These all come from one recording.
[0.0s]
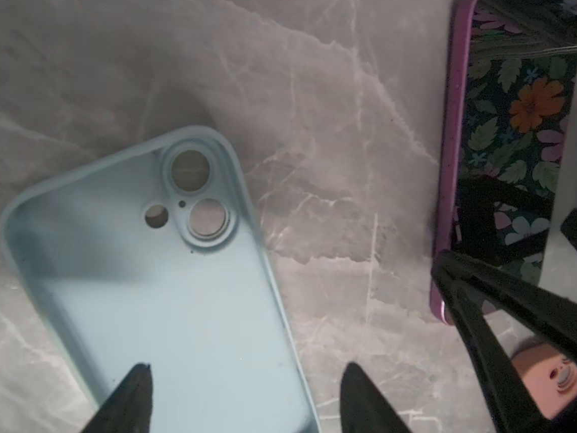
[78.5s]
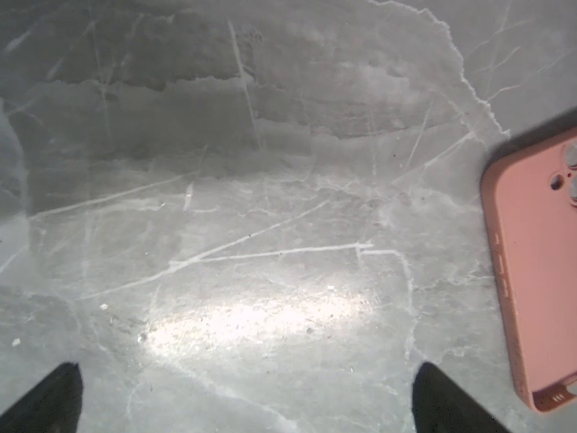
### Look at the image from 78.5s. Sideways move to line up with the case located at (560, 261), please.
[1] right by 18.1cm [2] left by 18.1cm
1

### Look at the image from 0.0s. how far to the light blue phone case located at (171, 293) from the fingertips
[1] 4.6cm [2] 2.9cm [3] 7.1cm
1

